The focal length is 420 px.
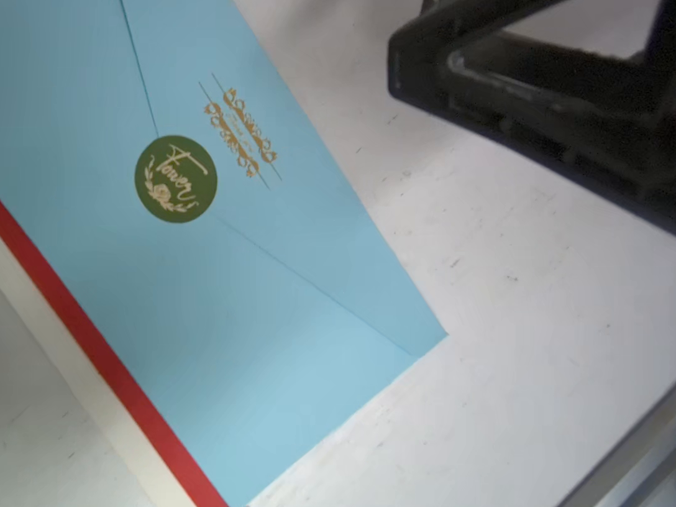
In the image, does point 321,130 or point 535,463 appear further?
point 535,463

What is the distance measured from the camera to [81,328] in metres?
0.139

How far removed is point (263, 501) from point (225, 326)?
69 mm

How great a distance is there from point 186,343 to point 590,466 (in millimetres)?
193

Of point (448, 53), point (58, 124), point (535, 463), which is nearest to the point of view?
point (448, 53)

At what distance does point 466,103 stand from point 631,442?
0.612 ft

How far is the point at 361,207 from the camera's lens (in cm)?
17.9

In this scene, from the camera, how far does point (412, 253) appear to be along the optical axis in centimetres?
18.6

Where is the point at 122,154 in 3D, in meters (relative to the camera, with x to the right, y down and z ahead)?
(-0.081, -0.035, 0.147)

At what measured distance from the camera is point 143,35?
0.499ft

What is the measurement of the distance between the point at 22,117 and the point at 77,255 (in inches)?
1.98

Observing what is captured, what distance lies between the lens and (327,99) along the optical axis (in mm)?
176

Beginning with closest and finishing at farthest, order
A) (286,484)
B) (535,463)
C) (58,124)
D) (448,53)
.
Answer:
(448,53), (58,124), (286,484), (535,463)

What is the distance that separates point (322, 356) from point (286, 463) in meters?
0.043

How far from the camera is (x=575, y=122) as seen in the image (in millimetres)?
113

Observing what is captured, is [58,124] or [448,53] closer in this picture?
[448,53]

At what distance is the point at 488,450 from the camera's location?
196mm

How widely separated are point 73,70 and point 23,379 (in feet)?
0.356

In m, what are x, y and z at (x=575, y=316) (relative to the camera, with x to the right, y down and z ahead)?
(0.102, 0.028, 0.213)

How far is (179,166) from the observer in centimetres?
15.4

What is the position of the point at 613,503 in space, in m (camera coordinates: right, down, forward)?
(0.125, 0.111, 0.217)

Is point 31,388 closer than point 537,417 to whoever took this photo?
Yes

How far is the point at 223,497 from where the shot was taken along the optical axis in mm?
154
